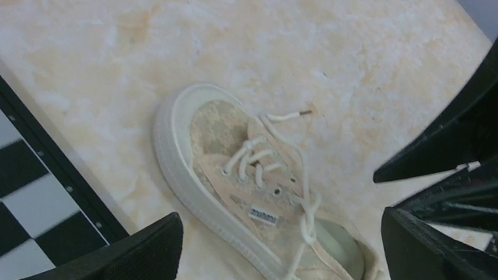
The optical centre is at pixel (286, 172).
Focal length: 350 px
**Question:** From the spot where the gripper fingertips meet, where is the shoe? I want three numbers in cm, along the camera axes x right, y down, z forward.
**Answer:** (-4.5, -2.6, 13.8)

